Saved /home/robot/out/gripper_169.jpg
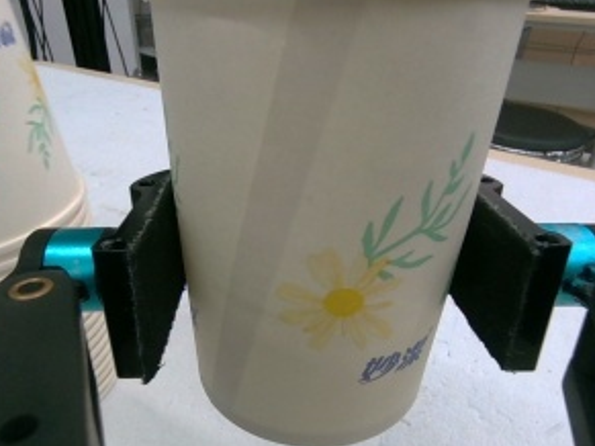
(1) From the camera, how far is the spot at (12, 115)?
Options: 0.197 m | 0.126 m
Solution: 0.126 m
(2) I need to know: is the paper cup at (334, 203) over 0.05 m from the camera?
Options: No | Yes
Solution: Yes
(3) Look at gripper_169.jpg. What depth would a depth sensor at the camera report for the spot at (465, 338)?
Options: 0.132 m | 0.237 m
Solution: 0.237 m
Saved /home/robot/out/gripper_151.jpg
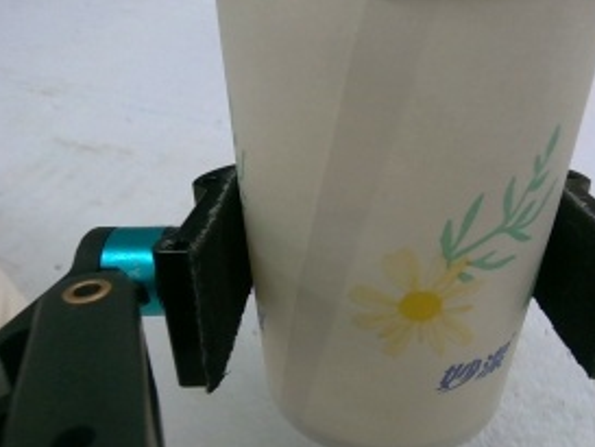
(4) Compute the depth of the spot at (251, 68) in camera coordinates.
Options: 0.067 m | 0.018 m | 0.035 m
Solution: 0.067 m
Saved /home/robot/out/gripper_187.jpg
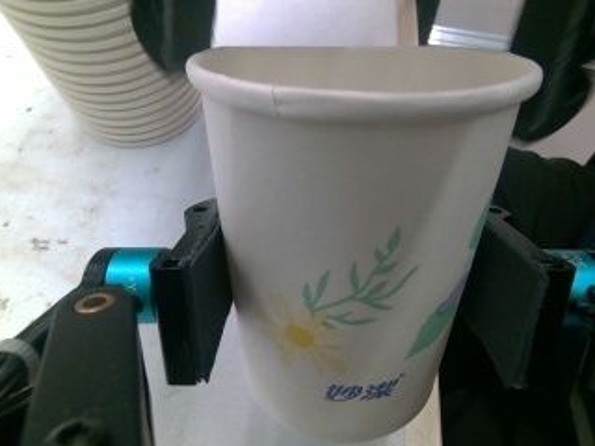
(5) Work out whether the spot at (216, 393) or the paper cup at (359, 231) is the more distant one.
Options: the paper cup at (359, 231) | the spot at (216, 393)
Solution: the spot at (216, 393)
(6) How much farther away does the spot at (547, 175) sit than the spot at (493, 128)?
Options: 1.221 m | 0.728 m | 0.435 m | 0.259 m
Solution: 0.259 m
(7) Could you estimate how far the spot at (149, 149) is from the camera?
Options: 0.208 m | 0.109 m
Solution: 0.208 m
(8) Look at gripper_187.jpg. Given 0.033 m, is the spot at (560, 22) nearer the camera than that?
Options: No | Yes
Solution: No
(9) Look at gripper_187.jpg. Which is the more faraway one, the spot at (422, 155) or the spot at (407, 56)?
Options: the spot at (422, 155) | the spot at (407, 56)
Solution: the spot at (407, 56)
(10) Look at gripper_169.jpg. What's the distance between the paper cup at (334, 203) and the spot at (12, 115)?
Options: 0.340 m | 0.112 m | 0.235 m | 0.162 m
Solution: 0.112 m
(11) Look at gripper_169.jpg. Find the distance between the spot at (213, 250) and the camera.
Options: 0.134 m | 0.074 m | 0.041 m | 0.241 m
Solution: 0.074 m
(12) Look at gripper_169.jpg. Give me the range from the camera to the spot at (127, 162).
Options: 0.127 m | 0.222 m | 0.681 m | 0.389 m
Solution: 0.389 m
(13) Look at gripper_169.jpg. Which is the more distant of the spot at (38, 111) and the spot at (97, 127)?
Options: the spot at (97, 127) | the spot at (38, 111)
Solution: the spot at (97, 127)
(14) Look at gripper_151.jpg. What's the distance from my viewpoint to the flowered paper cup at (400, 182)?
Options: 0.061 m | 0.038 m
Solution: 0.061 m
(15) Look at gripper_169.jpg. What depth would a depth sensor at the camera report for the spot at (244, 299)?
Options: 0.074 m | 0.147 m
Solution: 0.074 m
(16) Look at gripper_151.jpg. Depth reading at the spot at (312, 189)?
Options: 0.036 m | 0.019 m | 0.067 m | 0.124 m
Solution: 0.067 m
